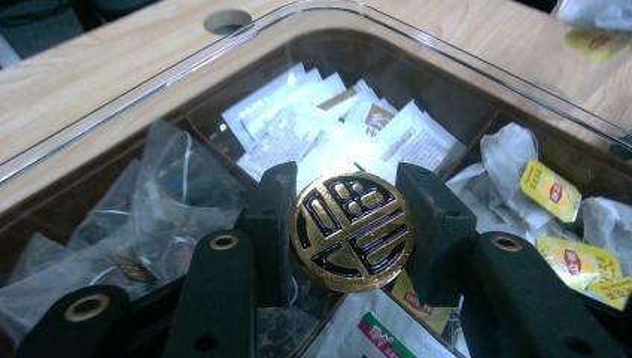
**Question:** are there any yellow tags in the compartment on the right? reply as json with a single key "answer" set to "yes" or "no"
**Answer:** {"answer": "yes"}

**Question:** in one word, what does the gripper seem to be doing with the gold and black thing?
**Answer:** holding

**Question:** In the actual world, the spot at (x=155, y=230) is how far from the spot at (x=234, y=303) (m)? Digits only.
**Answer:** 0.102

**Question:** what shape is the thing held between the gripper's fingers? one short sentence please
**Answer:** it's round, like a disc.

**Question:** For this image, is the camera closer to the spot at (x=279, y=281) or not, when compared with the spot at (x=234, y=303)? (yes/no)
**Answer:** no

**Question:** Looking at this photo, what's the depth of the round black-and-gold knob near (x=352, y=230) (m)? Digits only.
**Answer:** 0.090

